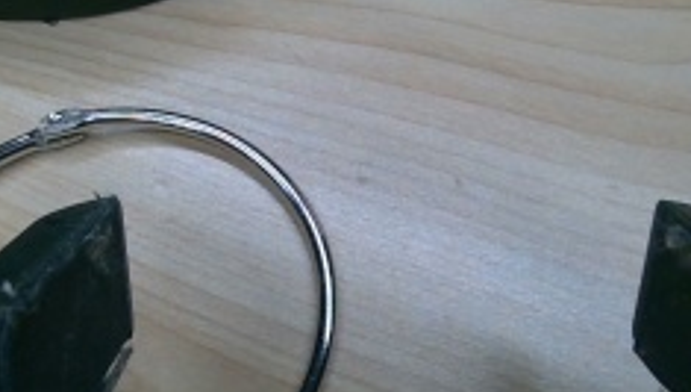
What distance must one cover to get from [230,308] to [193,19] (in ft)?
0.24

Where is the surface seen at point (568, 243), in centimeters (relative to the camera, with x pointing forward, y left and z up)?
(13.4, -4.6, -1.0)

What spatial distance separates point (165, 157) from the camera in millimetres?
139

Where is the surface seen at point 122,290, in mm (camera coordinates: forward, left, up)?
(91, 32, -14)

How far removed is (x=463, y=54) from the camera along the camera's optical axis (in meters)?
0.15

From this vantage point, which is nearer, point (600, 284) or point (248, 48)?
point (600, 284)

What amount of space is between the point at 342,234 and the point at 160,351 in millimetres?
43

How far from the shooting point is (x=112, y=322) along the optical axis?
3.44 inches

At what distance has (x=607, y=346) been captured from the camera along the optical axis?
0.13 m

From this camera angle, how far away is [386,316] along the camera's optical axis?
126 millimetres

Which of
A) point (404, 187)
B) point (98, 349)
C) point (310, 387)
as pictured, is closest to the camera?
point (98, 349)

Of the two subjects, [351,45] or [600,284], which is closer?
[600,284]

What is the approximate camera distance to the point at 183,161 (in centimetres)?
13.9

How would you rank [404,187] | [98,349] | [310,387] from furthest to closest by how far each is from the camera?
[404,187] > [310,387] > [98,349]

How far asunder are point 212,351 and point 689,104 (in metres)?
0.12

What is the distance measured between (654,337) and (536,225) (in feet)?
0.17

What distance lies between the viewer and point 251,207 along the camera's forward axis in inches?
5.31

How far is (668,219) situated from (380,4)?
0.318 feet

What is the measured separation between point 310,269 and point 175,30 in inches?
2.69

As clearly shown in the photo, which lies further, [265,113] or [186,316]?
[265,113]

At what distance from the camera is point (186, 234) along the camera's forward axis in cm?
13.2

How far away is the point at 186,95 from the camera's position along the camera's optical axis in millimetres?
146

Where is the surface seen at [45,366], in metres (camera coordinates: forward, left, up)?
(0.069, 0.033, -0.019)
